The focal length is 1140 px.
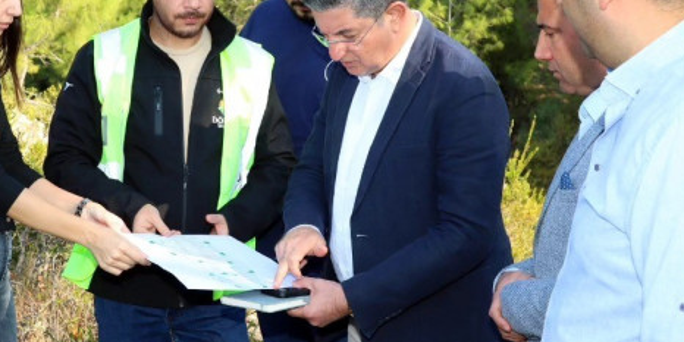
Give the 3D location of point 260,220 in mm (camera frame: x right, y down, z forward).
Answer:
(-275, 169, 3846)

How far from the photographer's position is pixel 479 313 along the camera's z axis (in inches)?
133

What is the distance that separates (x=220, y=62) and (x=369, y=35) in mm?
743

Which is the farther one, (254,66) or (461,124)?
(254,66)

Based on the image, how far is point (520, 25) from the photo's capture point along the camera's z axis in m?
28.5

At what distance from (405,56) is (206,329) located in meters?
1.17

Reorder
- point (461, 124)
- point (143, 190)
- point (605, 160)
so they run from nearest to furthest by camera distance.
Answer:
point (605, 160)
point (461, 124)
point (143, 190)

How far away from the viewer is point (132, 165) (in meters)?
3.79

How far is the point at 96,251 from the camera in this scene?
350 centimetres

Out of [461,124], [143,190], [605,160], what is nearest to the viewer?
[605,160]

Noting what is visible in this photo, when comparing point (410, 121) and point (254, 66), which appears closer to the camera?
point (410, 121)

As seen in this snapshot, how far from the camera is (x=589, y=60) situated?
118 inches

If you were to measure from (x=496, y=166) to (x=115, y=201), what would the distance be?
4.12ft

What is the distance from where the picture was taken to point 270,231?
13.8 feet

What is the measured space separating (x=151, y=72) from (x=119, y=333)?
878 mm

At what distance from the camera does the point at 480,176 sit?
320cm

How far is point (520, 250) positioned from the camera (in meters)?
8.87

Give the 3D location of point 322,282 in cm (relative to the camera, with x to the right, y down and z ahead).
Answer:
(-6, 33, 335)

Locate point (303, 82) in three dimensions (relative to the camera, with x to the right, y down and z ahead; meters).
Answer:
(-0.15, -0.34, 4.36)

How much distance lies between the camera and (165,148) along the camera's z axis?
376 centimetres

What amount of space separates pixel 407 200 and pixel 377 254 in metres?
0.18

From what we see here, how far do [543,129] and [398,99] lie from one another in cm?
2323
